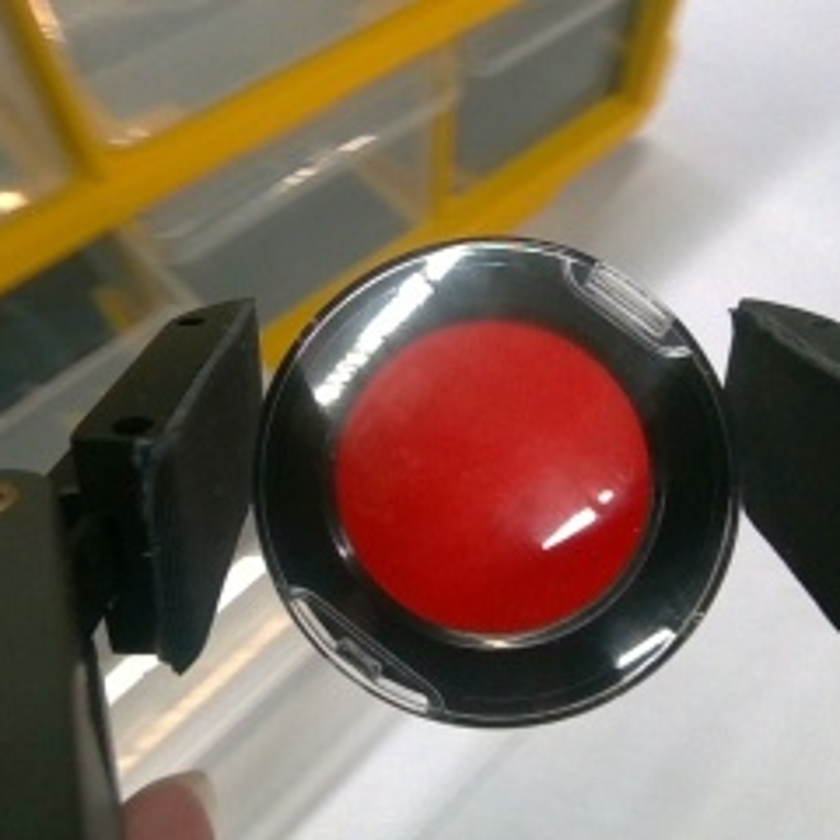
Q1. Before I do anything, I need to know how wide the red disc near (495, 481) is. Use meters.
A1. 0.04 meters

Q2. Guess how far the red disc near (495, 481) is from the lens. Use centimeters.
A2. 9 centimeters

